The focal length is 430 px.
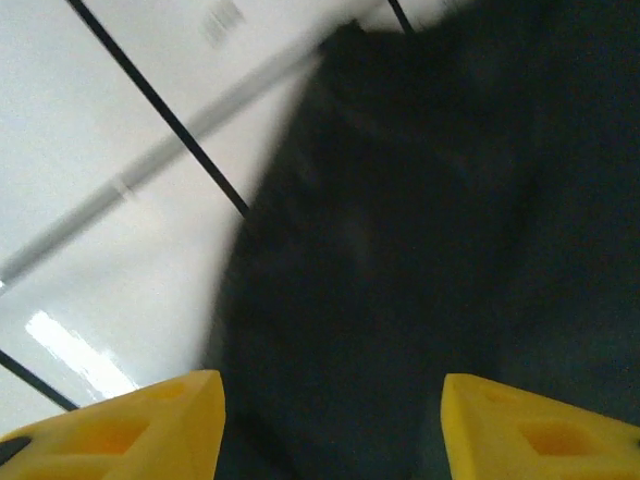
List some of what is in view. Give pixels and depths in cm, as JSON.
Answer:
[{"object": "blurred black cloth", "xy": [416, 245], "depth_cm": 20.3}]

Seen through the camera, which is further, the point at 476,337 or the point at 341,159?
the point at 476,337

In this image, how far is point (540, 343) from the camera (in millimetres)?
247

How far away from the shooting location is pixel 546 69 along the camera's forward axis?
20.3cm

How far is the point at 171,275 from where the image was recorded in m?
0.17

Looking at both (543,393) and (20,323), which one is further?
(543,393)

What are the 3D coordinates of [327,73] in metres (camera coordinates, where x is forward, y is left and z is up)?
(0.170, -0.003, 0.066)

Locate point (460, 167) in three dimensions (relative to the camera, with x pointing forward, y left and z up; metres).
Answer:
(0.200, -0.066, 0.034)

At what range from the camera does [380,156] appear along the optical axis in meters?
0.19

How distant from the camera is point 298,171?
17.6cm

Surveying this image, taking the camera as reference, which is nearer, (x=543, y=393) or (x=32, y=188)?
(x=32, y=188)

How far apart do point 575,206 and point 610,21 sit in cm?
9.3

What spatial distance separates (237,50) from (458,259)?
0.456 ft

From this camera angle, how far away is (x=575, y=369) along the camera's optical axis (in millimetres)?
260

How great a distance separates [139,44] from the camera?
0.14 meters

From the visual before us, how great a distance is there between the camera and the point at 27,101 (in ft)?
0.45

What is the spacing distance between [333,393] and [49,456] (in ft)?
0.52
